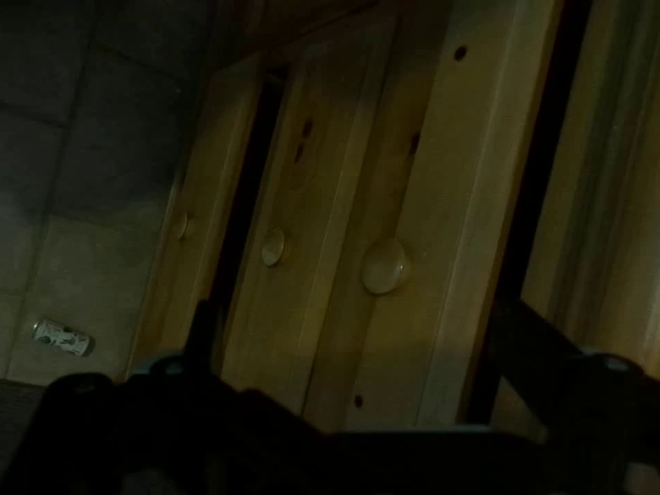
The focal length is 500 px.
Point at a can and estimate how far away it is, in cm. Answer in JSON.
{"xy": [62, 336], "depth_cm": 94.3}
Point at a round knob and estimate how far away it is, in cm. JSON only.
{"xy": [384, 267], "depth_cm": 42.2}
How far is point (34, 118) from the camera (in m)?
0.908
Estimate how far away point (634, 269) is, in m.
0.262
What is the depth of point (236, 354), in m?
0.643
